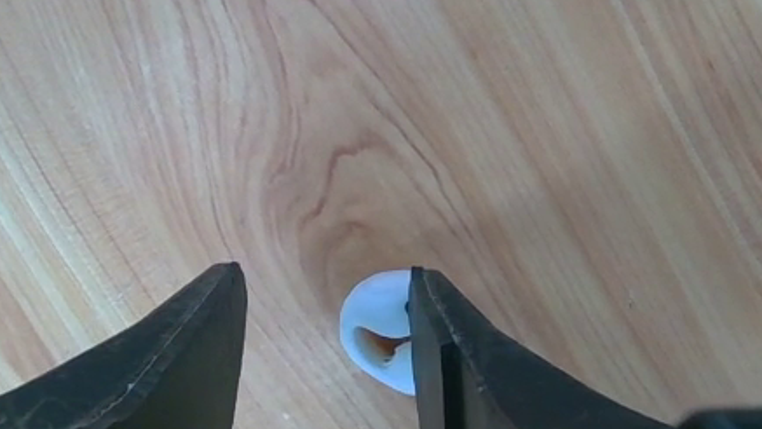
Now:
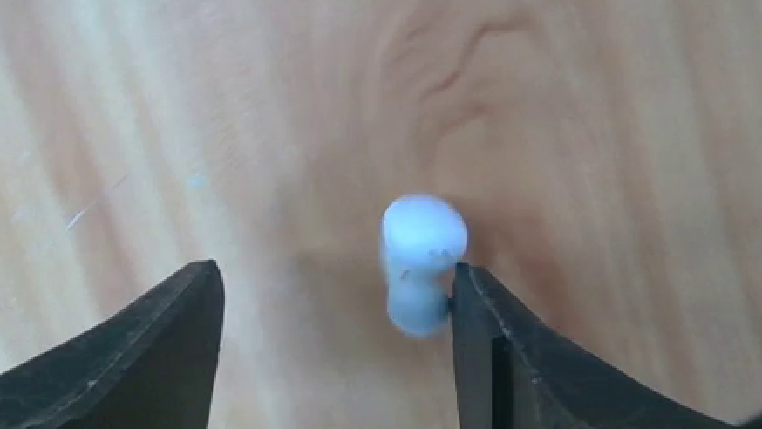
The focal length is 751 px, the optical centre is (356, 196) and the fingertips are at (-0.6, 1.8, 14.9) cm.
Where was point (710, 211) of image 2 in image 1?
[583, 278]
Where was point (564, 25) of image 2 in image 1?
[405, 136]
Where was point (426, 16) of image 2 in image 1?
[284, 154]
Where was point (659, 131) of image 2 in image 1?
[515, 211]
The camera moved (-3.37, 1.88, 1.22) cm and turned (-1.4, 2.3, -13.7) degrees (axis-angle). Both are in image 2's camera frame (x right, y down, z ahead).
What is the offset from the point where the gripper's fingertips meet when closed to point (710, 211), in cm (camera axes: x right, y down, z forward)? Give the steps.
Same point in image 1: (583, 278)
Lens distortion: small
With the camera's turn undone = (583, 278) rotated by (1.4, -2.3, 13.7) degrees = (527, 306)
Disparity in x = 527 - 710 = -183 px
Pixels from centre = 527 - 356 = 171 px
Depth = (focal length * move right - pixels from centre * move ahead) / disparity = (751 * (-3.37) - 171 * 1.22) / (-183) = (-2530.87 - 208.62) / (-183) = -2739.49 / (-183) = 15.0 cm
Right of the camera = (x - centre x) * depth / focal length = (710 - 356) * 15.0 / 751 = 7.1 cm
Down from the camera = (y - centre y) * depth / focal length = (211 - 196) * 15.0 / 751 = 0.3 cm
Offset = (right, down, depth) - fingertips = (7.1, 0.3, 15.0) - (-0.6, 1.8, 14.9) = (7.7, -1.5, 0.1) cm
Would the fingertips close on that exact spot? no
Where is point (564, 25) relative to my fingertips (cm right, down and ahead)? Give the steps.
Same point in image 1: (405, 136)
Lens distortion: small
With the camera's turn undone = (405, 136) rotated by (1.4, -2.3, 13.7) degrees = (390, 128)
Disparity in x = 390 - 564 = -174 px
Pixels from centre = 390 - 356 = 34 px
Depth = (focal length * move right - pixels from centre * move ahead) / disparity = (751 * (-3.37) - 34 * 1.22) / (-174) = (-2530.87 - 41.48) / (-174) = -2572.35 / (-174) = 14.8 cm
Right of the camera = (x - centre x) * depth / focal length = (564 - 356) * 14.8 / 751 = 4.1 cm
Down from the camera = (y - centre y) * depth / focal length = (25 - 196) * 14.8 / 751 = -3.4 cm
Offset = (right, down, depth) - fingertips = (4.1, -3.4, 14.8) - (-0.6, 1.8, 14.9) = (4.7, -5.2, -0.1) cm
Would the fingertips close on that exact spot? no
